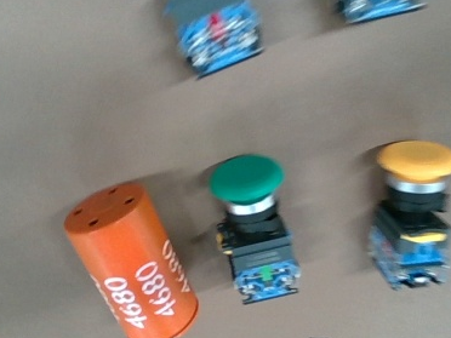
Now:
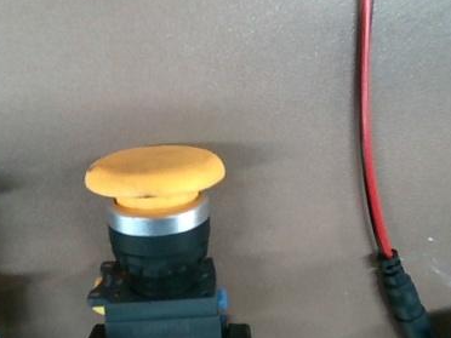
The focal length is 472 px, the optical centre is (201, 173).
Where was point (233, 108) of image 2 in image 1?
out of view
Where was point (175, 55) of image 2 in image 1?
out of view
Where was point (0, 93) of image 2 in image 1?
out of view
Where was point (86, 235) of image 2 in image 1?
out of view
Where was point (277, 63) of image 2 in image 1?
out of view
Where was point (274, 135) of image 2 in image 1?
out of view
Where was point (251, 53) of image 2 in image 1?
out of view
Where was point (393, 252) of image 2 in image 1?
out of view
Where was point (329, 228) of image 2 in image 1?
out of view
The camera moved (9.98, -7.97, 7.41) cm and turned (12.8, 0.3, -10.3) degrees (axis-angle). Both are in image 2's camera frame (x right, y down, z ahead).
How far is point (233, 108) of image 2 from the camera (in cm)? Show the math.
Same point in image 1: out of view, so can't triangulate
Estimated depth ~ 15.0 cm
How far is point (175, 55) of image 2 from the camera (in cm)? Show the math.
Same point in image 1: out of view, so can't triangulate
Estimated depth ~ 14.6 cm
